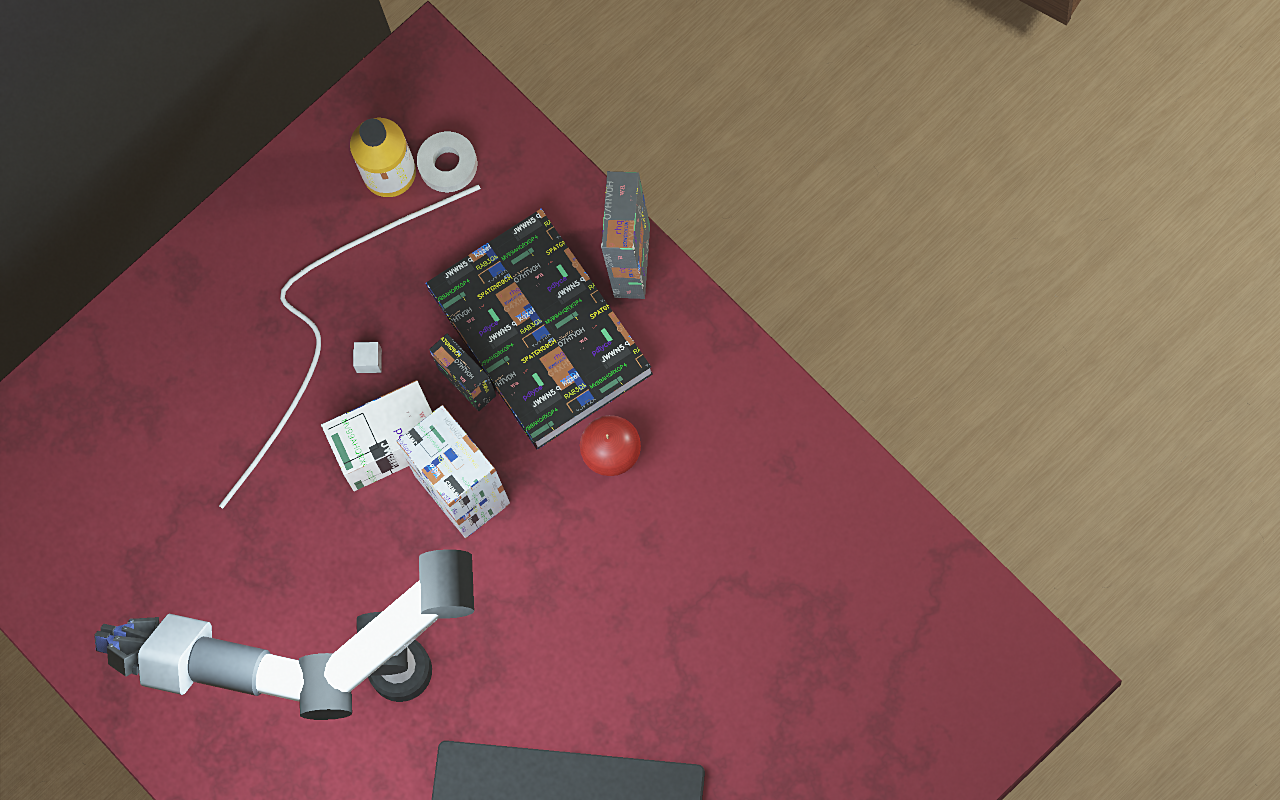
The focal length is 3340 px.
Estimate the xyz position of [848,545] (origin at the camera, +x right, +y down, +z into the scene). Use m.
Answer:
(0.239, 0.167, 3.830)

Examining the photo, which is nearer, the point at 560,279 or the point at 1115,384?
the point at 560,279

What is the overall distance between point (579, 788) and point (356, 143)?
79.4 cm

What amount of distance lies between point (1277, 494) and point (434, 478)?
141.8cm

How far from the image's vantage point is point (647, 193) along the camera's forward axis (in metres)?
4.80

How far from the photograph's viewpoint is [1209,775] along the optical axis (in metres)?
4.51

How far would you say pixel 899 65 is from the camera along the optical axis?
15.854 ft

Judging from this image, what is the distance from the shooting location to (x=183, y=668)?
3.52m

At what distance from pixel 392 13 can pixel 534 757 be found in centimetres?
151.8

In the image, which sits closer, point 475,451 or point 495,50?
point 475,451

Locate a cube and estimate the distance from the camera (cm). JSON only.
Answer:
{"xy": [367, 357], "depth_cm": 390.8}

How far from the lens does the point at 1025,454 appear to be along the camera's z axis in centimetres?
465.3

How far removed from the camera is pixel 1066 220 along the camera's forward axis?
15.572 feet

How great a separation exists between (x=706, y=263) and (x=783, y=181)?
0.17m

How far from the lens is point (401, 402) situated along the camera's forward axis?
3841mm

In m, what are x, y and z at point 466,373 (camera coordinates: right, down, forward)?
(-0.199, -0.030, 3.838)

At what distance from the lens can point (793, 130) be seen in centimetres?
481.6
